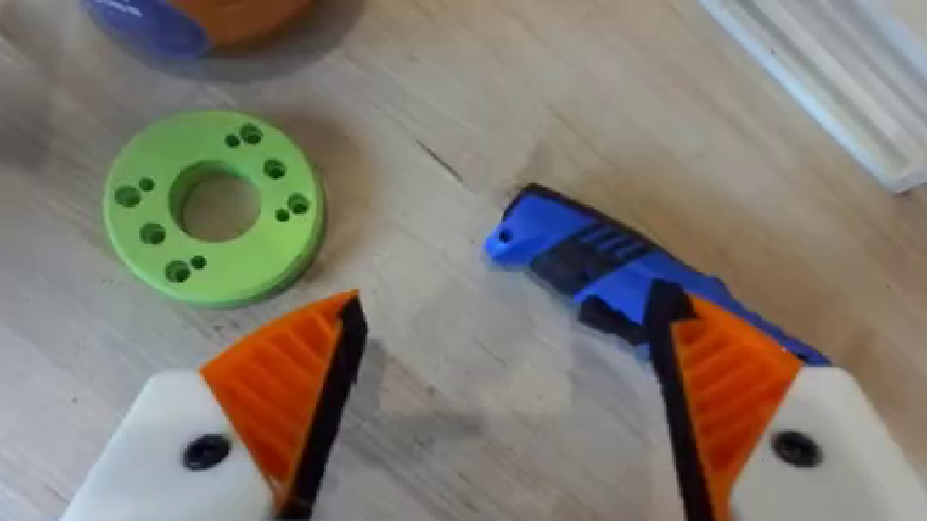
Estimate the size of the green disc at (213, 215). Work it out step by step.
True size: about 9.1 cm
Opposite edges: (213, 111), (213, 304)
Size in the image = 304 - 111 = 193 px
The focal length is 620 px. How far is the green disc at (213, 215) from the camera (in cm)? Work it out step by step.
Distance = focal length * true size / size in the image = 620 * 9.1 / 193 = 29.2 cm
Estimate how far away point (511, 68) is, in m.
0.35
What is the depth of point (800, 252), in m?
0.36
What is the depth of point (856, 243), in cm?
37.6
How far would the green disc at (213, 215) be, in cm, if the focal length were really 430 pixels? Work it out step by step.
Distance = focal length * true size / size in the image = 430 * 9.1 / 193 = 20.3 cm
